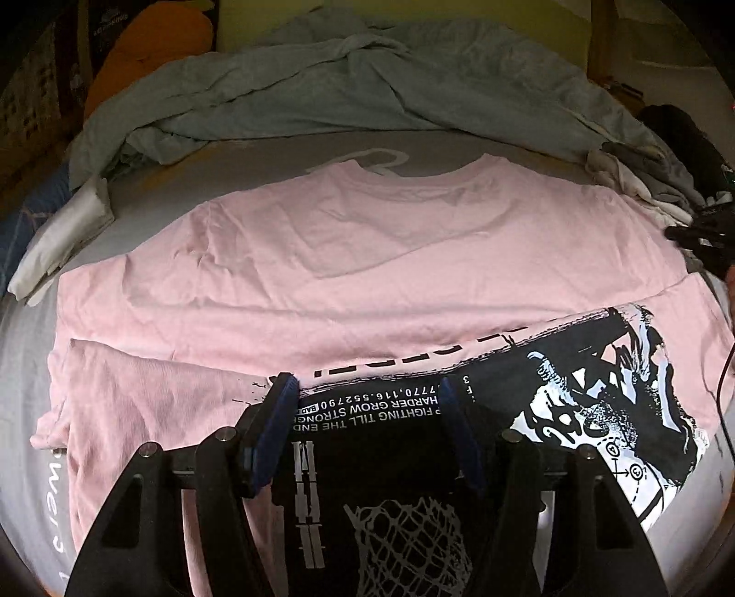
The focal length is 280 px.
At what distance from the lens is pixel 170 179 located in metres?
0.281

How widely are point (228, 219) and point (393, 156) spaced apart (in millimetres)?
206

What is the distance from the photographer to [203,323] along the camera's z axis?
0.438 ft

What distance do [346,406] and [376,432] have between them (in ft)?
0.050

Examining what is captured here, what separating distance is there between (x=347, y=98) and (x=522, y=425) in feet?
1.513

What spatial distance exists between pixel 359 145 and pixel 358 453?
1.158ft

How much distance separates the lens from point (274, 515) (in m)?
0.072

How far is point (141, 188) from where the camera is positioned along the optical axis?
27.4cm

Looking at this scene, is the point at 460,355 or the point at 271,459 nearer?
the point at 271,459

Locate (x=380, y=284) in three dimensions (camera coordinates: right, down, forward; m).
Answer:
(0.008, -0.012, 0.154)

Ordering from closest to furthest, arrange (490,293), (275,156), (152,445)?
1. (152,445)
2. (490,293)
3. (275,156)

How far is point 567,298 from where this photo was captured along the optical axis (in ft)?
0.487

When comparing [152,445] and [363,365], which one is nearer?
[152,445]

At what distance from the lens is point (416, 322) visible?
0.452ft

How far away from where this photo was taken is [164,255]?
164 mm

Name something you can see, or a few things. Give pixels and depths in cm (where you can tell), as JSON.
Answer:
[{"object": "orange cushion", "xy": [147, 55]}, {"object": "grey bed sheet", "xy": [28, 413]}, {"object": "folded white cloth", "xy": [65, 230]}, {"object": "pink T-shirt", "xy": [368, 257], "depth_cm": 16.9}, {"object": "rumpled grey-blue blanket", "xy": [345, 83], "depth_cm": 34.6}]

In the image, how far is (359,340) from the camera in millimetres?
130

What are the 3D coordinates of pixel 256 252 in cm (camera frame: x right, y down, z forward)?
(-7.0, -3.5, 17.1)
